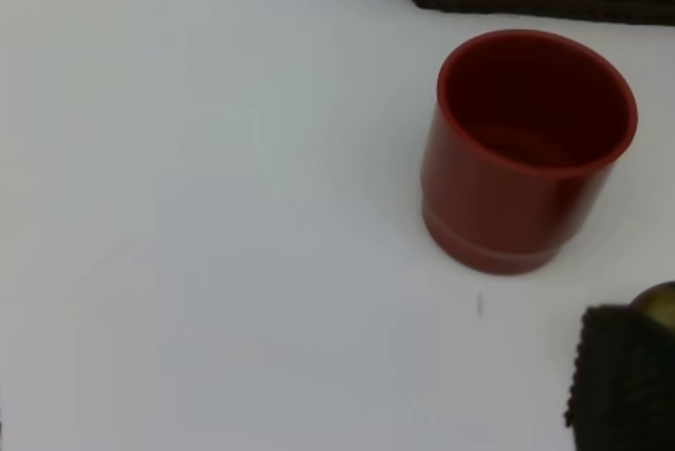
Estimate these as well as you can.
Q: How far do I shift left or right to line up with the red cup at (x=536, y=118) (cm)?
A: 13.0 centimeters to the right
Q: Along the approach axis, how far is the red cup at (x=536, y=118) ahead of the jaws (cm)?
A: about 28.8 centimeters
